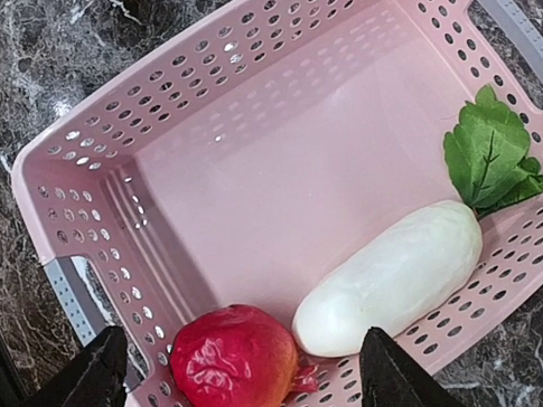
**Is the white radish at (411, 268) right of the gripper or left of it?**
right

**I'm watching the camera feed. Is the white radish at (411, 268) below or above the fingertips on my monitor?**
above

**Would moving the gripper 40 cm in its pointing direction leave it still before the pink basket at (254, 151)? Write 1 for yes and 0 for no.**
0

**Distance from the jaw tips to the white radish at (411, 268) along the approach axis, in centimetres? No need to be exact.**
approx. 8 cm

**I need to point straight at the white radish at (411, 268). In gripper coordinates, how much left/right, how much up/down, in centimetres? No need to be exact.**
9 cm to the right, 4 cm down

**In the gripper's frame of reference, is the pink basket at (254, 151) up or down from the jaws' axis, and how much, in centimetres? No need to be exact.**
2 cm down

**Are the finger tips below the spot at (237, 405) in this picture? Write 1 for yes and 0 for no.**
0

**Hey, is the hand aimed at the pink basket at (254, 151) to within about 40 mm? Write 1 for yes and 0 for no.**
1

